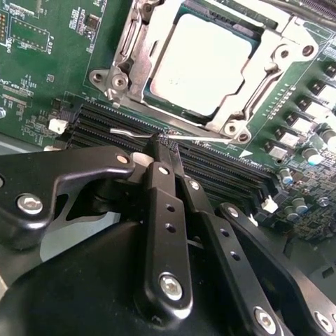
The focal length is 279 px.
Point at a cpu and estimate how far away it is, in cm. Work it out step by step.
Location: (200, 63)
Edge pixels: (184, 107), (221, 27)
Apparent size = sqrt((221 - 184)**2 + (107 - 27)**2) = 88 px
Actual size ~ 4.3 cm
Distance from the camera = focal length * actual size / apparent size = 279 * 4.3 / 88 = 13.6 cm
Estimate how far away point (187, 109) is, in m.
0.154
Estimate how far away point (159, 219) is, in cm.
8.8
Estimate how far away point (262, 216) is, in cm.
18.5
